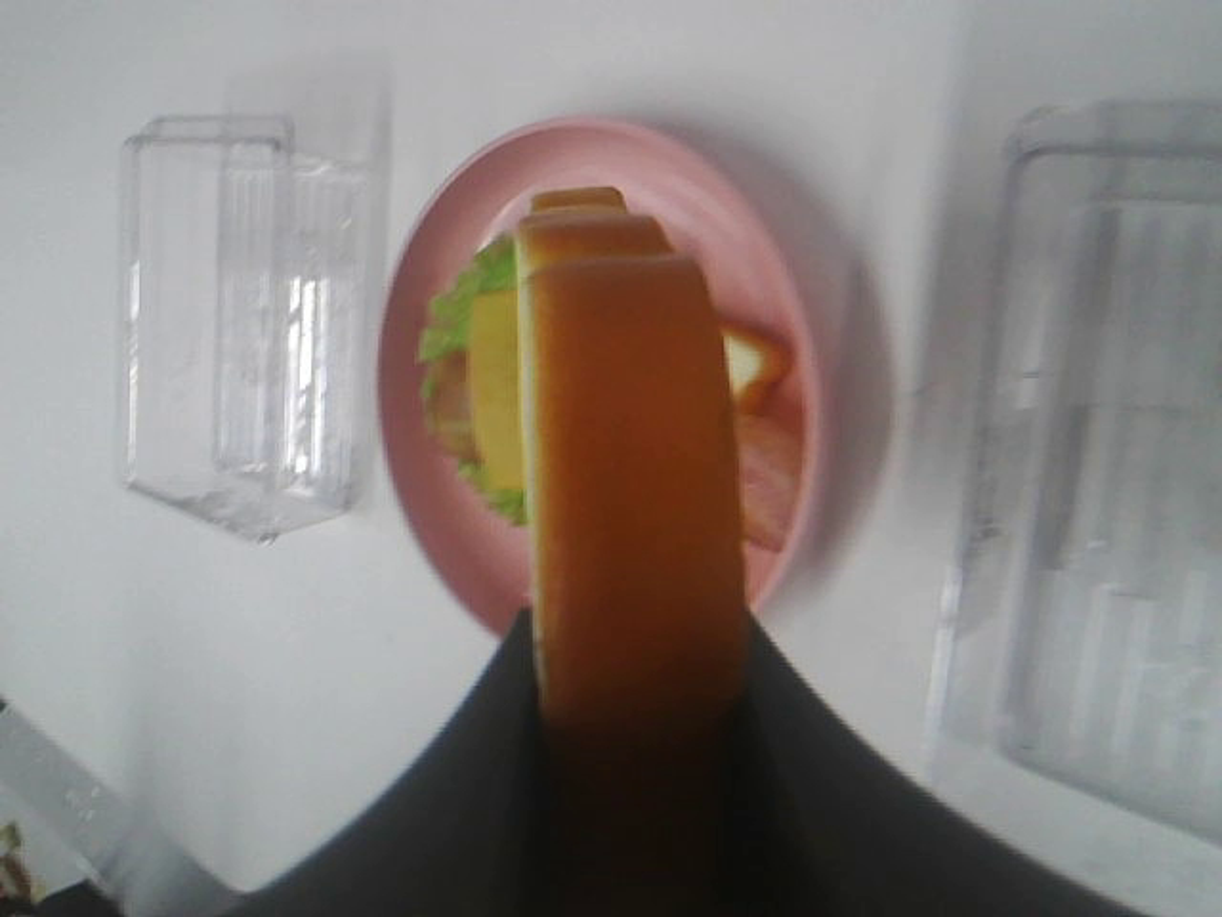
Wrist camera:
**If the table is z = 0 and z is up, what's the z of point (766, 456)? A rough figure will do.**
Its height is 3 cm.

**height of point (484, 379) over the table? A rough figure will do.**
It's 4 cm up.

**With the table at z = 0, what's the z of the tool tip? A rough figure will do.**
The tips are 21 cm up.

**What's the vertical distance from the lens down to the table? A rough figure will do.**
It's 30 cm up.

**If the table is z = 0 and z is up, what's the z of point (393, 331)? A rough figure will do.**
Its height is 3 cm.

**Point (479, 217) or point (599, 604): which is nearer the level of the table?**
Point (479, 217) is lower.

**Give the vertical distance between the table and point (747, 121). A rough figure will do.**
It's 0 cm up.

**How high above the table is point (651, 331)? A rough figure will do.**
It's 23 cm up.

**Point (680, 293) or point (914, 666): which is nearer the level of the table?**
It's point (914, 666).

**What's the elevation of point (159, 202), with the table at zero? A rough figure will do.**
It's 2 cm up.

